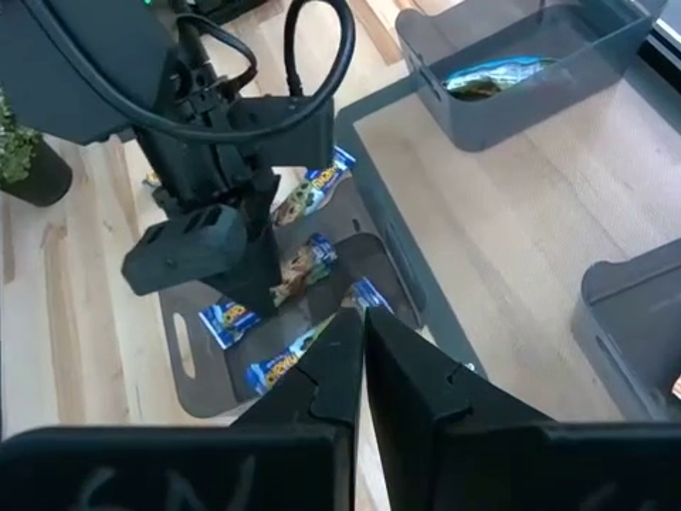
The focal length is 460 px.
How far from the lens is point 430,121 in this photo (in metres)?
0.473

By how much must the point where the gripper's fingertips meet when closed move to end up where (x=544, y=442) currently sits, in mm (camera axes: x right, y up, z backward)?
(10, 3, 72)

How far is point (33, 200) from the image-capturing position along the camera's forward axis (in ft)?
1.770

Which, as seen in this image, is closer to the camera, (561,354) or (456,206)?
(561,354)

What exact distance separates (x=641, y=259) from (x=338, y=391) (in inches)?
13.03

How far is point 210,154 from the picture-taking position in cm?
24.8

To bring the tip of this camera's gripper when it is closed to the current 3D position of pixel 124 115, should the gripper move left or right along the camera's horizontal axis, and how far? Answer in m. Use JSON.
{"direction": "left", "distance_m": 0.089}

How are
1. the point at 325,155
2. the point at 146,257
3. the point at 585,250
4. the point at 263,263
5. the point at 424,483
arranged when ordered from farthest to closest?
1. the point at 585,250
2. the point at 263,263
3. the point at 325,155
4. the point at 146,257
5. the point at 424,483

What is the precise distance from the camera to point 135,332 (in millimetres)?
455

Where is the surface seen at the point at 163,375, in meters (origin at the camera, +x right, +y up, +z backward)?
(-0.167, -0.113, -0.430)

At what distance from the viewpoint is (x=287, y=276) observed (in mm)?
407

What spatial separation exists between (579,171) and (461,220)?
4.40 inches

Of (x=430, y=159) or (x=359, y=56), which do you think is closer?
(x=430, y=159)

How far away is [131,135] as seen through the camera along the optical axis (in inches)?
10.19

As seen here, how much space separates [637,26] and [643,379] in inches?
10.84

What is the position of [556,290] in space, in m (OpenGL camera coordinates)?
(0.175, -0.028, -0.379)

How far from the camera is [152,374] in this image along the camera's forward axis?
43.3 centimetres

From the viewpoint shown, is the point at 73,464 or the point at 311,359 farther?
the point at 311,359

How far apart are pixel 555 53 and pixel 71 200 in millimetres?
567

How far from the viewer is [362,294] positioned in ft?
1.294

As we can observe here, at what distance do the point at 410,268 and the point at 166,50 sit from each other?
0.946ft

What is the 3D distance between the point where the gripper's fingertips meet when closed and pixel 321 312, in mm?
309

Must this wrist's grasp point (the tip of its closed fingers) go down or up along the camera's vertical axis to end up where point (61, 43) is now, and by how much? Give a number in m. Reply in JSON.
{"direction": "up", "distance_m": 0.091}

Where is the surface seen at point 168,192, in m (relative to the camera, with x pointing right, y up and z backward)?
(-0.099, 0.036, -0.261)

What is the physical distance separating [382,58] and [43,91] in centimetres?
42.3

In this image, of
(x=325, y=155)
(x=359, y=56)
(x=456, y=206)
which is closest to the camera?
(x=325, y=155)

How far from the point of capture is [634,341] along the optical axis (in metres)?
0.347
